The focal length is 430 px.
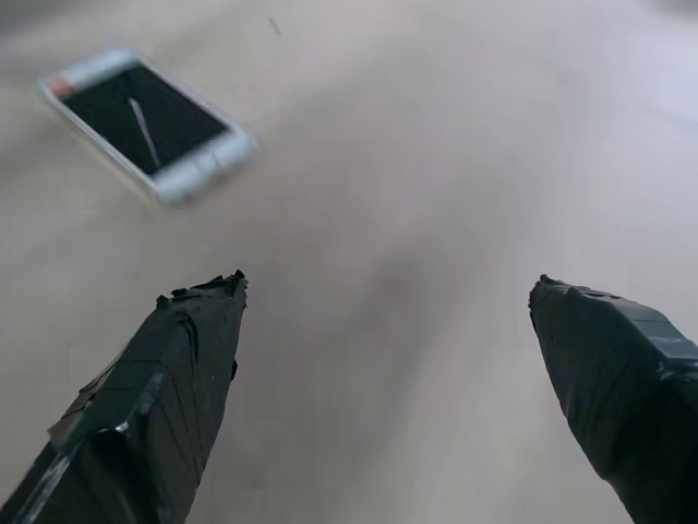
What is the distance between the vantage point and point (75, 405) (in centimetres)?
6.1

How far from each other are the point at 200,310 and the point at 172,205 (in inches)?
5.59

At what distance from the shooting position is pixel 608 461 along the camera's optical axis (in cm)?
7.1

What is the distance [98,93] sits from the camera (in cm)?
24.2

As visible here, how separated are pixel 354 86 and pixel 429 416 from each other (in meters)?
0.20

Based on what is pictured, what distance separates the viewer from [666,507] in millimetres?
61

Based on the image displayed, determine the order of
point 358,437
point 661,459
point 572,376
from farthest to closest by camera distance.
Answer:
point 358,437
point 572,376
point 661,459

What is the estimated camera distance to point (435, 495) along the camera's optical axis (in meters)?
0.13

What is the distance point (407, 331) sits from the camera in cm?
16.2

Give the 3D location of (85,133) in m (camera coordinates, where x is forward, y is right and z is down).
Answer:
(0.227, -0.138, -0.068)

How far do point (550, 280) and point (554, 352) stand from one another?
17 mm

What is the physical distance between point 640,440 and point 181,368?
7.0 centimetres

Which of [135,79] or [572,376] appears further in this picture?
[135,79]

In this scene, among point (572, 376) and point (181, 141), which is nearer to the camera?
point (572, 376)

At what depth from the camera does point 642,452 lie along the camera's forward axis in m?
0.06

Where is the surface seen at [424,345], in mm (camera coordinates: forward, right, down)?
(158, 30, 31)

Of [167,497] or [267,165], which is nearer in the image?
[167,497]

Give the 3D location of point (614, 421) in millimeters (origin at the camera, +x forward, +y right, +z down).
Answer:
(68, 44, 26)

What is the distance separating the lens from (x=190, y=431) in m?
0.07

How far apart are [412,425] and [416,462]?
0.01 meters

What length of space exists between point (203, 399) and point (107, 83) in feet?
0.79

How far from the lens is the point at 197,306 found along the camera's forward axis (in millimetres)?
79

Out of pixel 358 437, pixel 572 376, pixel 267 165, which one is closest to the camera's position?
pixel 572 376
